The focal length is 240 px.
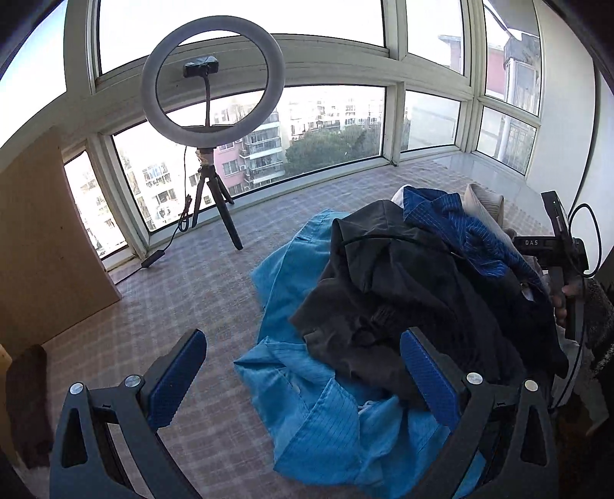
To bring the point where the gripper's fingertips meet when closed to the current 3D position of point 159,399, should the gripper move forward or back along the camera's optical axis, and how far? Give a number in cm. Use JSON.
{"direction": "back", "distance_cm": 7.2}

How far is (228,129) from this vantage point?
0.375 meters

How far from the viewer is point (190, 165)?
1.690 feet

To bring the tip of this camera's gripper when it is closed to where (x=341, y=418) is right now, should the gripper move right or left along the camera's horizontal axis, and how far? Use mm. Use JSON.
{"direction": "right", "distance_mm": 36}

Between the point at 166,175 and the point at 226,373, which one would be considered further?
the point at 166,175

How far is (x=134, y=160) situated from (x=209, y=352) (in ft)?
1.541

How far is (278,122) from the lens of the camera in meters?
0.580

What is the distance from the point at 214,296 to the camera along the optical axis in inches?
16.18

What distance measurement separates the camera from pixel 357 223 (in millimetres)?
331

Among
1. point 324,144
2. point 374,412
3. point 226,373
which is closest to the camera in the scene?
point 374,412

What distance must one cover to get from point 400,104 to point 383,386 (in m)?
0.906

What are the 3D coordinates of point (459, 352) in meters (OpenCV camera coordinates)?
(0.162, 0.095, 0.195)

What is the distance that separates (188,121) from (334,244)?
17.92 inches

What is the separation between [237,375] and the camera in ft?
0.959

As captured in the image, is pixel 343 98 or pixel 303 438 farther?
pixel 343 98

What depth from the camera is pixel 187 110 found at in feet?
1.388

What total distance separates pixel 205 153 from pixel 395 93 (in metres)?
0.713

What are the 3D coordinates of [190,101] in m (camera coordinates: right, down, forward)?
(-0.245, -0.346, 0.380)

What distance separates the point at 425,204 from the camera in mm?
288

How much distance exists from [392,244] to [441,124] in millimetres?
1185

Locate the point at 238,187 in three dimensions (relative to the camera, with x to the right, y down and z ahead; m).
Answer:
(-0.189, -0.214, 0.640)

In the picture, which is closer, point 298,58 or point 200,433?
point 200,433

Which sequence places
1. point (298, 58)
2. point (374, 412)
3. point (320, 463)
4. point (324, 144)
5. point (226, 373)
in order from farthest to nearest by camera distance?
point (324, 144) → point (298, 58) → point (226, 373) → point (374, 412) → point (320, 463)

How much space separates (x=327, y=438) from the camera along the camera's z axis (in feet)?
0.577

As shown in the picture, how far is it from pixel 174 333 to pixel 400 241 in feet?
1.252

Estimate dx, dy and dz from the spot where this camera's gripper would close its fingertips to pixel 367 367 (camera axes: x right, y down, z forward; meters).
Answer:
(0.068, 0.080, 0.102)

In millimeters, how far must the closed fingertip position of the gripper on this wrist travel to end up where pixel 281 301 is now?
228
